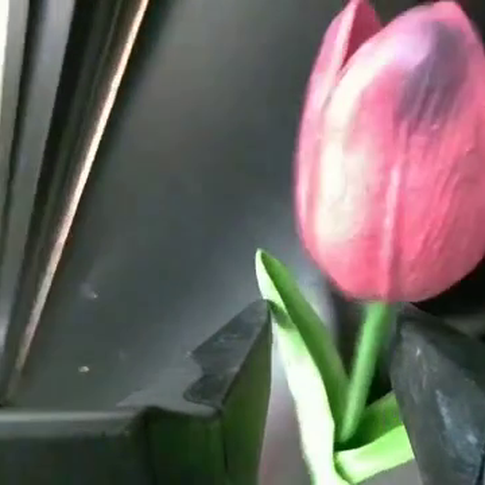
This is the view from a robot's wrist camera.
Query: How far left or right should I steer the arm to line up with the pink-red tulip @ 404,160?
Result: 5 mm right.
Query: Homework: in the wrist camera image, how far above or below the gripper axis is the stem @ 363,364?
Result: 9 mm down.
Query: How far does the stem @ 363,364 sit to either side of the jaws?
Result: 6 mm right.
